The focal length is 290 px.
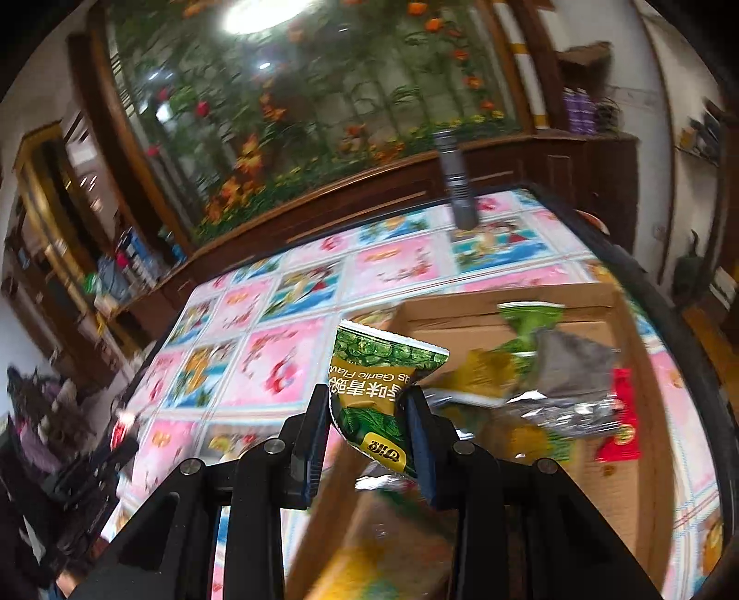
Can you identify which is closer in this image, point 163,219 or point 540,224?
point 540,224

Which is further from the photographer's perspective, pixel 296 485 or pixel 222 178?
pixel 222 178

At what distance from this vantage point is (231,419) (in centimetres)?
27.3

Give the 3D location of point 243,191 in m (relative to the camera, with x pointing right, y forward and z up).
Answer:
(-0.575, 1.160, 0.604)

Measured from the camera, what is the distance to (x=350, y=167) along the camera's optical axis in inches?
43.99

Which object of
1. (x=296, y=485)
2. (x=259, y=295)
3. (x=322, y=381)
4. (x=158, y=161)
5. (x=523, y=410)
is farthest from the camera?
(x=158, y=161)

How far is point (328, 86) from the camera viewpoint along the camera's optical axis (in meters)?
0.90

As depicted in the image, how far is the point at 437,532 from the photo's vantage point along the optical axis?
130mm

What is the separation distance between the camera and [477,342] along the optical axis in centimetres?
23.6

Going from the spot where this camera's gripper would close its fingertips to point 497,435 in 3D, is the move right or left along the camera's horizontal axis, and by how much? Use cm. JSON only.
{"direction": "right", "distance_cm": 8.0}

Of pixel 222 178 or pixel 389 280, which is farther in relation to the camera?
pixel 222 178

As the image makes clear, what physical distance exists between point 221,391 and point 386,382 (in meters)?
0.29

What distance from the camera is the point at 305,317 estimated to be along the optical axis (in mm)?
368

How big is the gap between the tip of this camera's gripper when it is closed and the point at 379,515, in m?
0.10

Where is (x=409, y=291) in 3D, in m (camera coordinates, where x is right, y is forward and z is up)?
(0.052, 0.328, 0.031)

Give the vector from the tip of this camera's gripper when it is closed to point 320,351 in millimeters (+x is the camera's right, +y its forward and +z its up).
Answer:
(-49, 178, 0)

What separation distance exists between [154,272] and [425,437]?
1.74m

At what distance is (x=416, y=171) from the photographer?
1.06m

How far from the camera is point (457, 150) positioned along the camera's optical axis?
32.8 cm

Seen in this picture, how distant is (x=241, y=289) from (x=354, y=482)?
1.517 ft

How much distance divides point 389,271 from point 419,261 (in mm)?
43

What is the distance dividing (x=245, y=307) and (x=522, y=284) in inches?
16.92

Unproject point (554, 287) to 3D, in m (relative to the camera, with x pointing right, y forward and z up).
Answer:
(0.155, 0.194, 0.025)

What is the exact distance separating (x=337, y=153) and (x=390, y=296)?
1051 millimetres

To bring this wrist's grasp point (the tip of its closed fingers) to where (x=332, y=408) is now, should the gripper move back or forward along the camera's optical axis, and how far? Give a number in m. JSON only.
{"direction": "back", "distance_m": 0.026}

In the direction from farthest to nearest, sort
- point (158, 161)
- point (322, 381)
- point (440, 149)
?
point (158, 161) > point (440, 149) > point (322, 381)

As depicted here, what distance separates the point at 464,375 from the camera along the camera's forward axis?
160 mm
